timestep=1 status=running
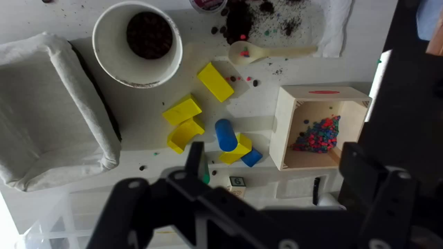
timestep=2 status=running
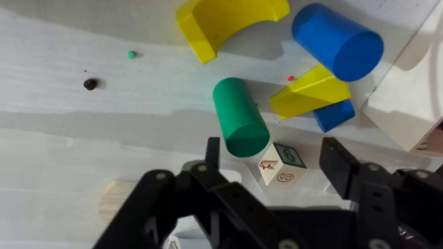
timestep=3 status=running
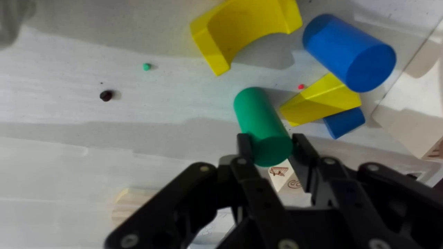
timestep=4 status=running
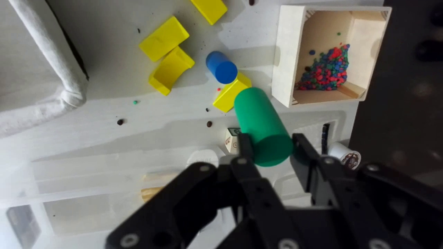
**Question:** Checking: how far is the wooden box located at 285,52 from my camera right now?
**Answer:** 35.3 cm.

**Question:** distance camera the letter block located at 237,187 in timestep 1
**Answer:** 47.2 cm.

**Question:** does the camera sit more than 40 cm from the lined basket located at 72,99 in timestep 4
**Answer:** No.

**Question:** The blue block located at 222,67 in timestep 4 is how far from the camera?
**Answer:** 31.0 cm.

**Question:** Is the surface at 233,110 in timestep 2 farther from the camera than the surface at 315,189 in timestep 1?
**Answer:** No.

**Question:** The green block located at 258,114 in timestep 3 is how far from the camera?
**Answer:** 17.1 cm.

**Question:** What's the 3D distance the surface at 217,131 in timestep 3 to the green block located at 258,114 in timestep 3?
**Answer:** 5.9 cm.

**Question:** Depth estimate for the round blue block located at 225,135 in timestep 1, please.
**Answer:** 39.2 cm.

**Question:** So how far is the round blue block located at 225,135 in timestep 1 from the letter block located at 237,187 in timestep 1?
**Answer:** 13.0 cm.

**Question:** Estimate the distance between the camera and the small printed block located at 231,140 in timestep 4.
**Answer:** 40.1 cm.

